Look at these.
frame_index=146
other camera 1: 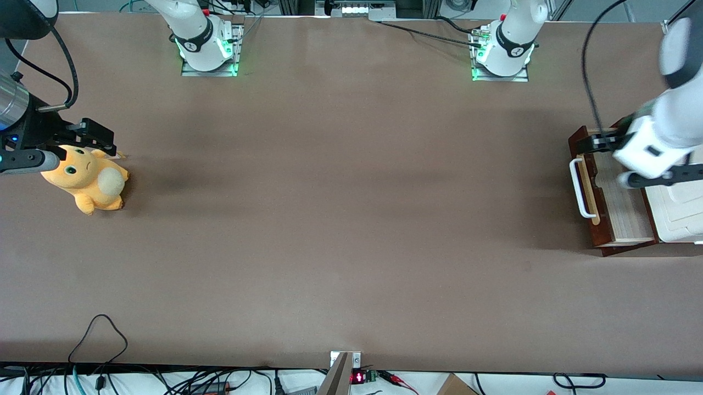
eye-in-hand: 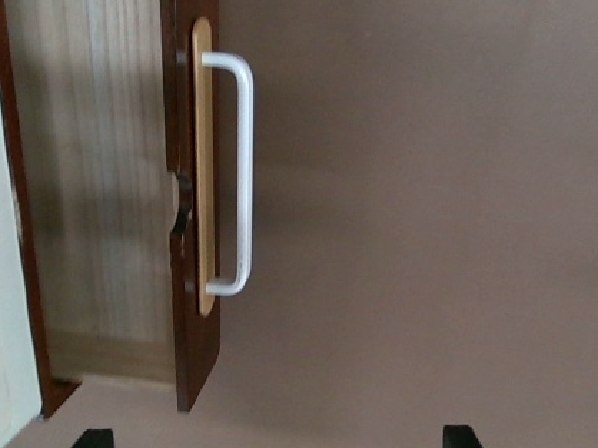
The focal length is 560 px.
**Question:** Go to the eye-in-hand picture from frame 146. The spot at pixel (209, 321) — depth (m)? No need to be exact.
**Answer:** 0.45 m

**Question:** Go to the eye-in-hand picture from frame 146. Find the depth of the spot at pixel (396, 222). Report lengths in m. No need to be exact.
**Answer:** 0.52 m

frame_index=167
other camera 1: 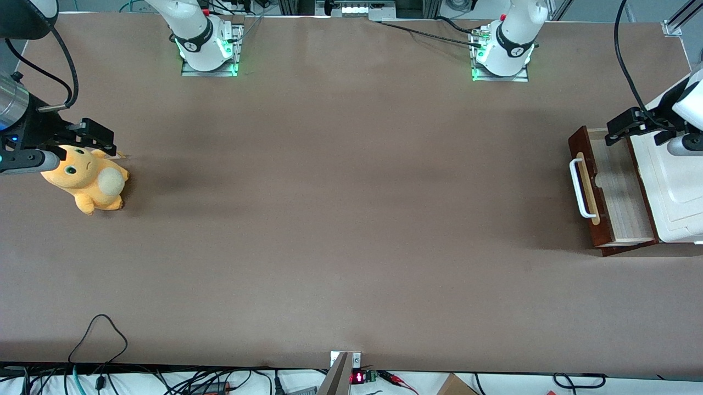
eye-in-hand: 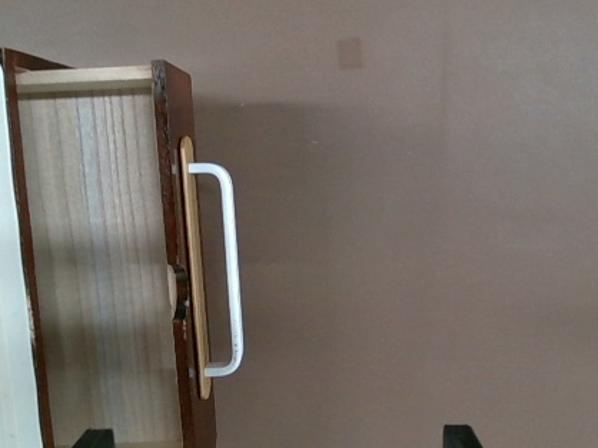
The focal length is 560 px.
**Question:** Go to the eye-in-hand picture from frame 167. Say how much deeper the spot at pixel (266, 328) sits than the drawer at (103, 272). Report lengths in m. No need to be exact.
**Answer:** 0.15 m

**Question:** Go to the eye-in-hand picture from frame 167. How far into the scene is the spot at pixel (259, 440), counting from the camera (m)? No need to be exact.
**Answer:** 0.62 m

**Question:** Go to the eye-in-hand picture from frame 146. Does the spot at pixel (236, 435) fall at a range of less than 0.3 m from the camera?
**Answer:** No

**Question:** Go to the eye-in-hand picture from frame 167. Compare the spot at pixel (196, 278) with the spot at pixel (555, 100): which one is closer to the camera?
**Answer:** The spot at pixel (196, 278)

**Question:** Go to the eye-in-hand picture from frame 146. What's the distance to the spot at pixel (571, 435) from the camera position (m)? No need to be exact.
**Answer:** 0.57 m

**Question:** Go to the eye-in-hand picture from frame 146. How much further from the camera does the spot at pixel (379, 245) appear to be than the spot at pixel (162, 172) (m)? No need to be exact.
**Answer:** 0.14 m

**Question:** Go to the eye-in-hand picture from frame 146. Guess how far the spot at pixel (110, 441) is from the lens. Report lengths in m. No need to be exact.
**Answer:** 0.15 m

